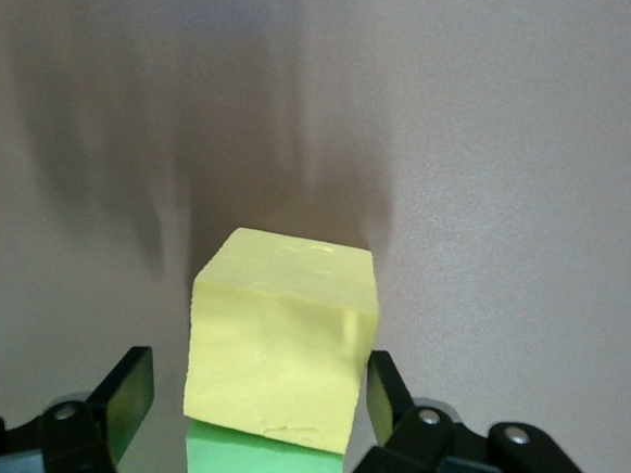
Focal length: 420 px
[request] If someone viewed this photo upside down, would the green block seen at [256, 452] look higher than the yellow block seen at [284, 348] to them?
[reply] Yes
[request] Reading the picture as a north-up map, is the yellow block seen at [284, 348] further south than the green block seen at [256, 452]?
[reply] No
